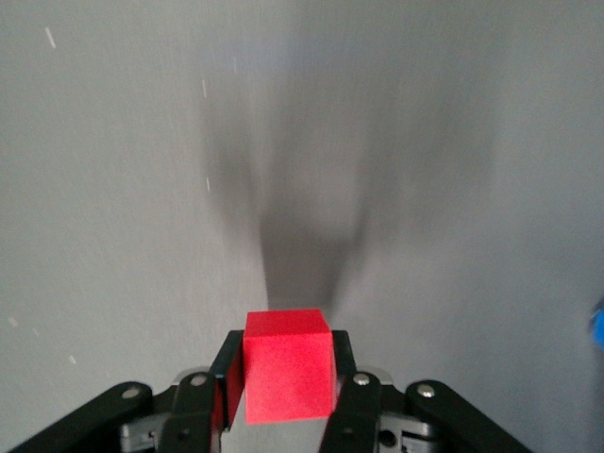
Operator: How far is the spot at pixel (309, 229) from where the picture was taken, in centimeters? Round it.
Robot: Looks like 19 cm.
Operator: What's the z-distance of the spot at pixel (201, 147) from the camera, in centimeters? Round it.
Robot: 18 cm from the camera.
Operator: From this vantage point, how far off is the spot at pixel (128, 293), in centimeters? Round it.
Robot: 19 cm.
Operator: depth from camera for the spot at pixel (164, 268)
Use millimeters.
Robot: Roughly 192 mm from the viewpoint.
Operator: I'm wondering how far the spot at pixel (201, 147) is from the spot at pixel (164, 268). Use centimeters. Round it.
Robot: 7 cm or so.
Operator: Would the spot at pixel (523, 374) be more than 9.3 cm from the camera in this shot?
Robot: yes
